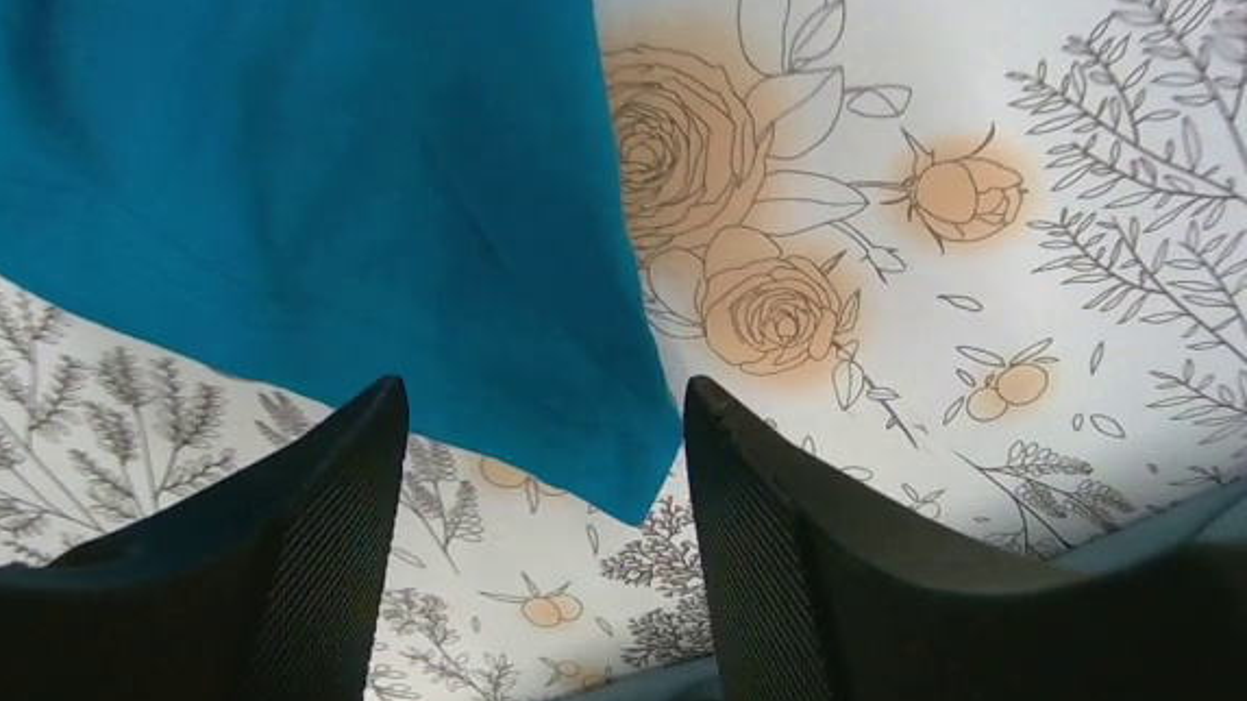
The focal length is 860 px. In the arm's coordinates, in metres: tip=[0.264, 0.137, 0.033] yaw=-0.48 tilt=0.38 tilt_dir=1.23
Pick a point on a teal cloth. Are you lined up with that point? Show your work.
Teal cloth: at (229, 46)
Spot straight below the gripper: (550, 334)
Error right in the picture ≈ -0.053 m
Error up in the picture ≈ 0.055 m
Picture right, in the arm's axes = (cos(yaw), sin(yaw)) = (cos(-0.48), sin(-0.48)) = (0.887, -0.462)
Picture up, in the arm's axes = (-sin(yaw), cos(yaw)) = (0.462, 0.887)
Move = error right · picture right + error up · picture up = -0.053 · (0.887, -0.462) + 0.055 · (0.462, 0.887) = (-0.022, 0.073) m
Goal = tip + move = (0.264, 0.137) + (-0.022, 0.073) = (0.242, 0.210) m
Distance to move = √((-0.022)² + 0.073²) = 0.076 m
Lined up (within 0.02 m)? 0.076 ≥ 0.02, so no
